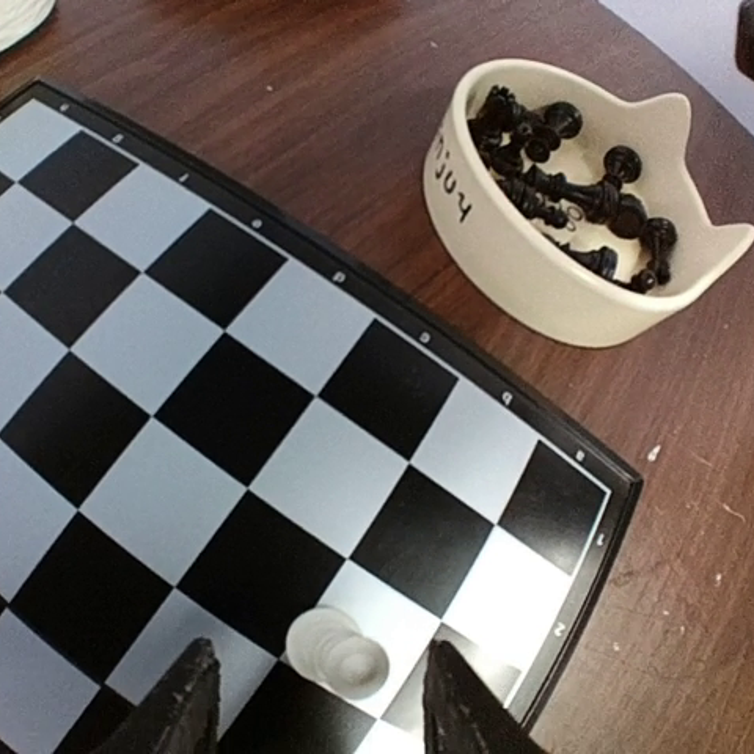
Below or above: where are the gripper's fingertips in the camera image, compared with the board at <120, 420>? The gripper's fingertips appear below the board at <120, 420> in the camera image.
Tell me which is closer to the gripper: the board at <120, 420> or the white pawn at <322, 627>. Nearer: the white pawn
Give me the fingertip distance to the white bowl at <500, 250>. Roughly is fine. The white bowl is 0.14 m away.
